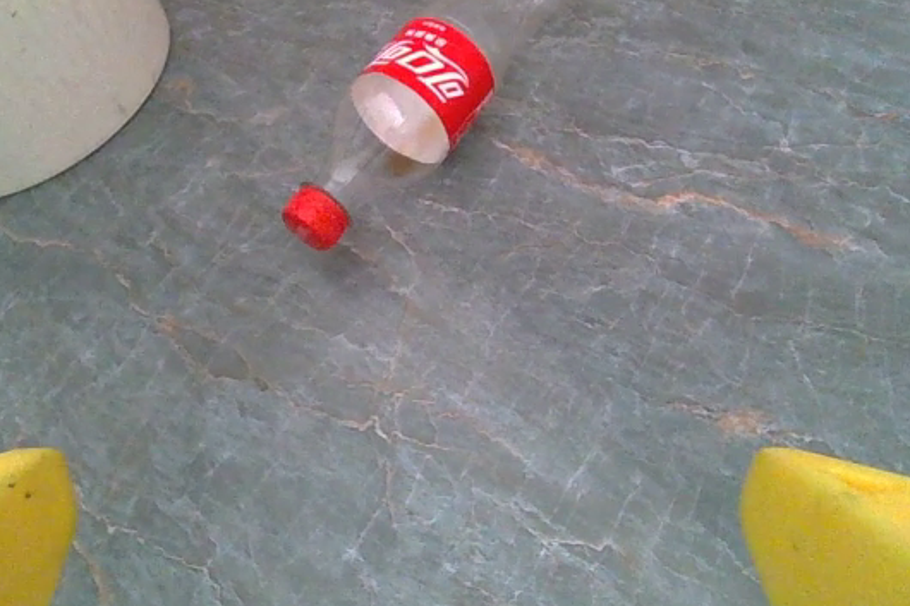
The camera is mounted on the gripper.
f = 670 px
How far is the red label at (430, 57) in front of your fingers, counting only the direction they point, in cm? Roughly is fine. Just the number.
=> 27
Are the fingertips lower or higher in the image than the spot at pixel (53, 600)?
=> Higher.
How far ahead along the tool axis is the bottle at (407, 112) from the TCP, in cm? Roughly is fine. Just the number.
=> 25
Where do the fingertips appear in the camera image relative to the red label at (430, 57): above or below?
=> Below.
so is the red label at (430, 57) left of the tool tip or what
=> No.
